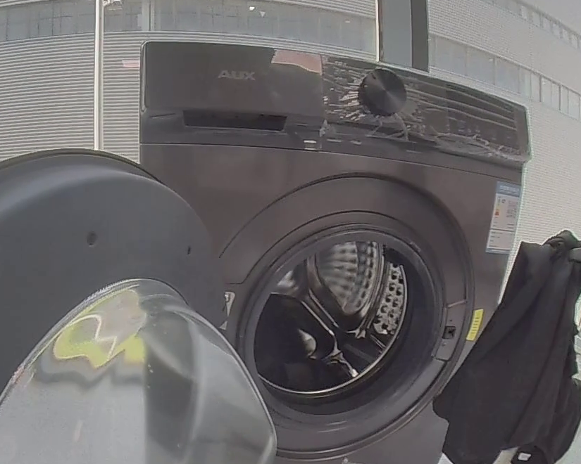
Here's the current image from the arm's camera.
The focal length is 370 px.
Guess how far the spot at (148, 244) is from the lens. about 24.5cm
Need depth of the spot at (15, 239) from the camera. about 13.0cm
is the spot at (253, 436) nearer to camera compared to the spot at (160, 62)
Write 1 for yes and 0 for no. 1
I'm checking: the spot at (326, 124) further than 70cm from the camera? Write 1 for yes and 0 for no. 0
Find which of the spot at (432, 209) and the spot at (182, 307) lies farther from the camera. the spot at (432, 209)
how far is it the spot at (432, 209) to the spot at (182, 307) about 41.4cm
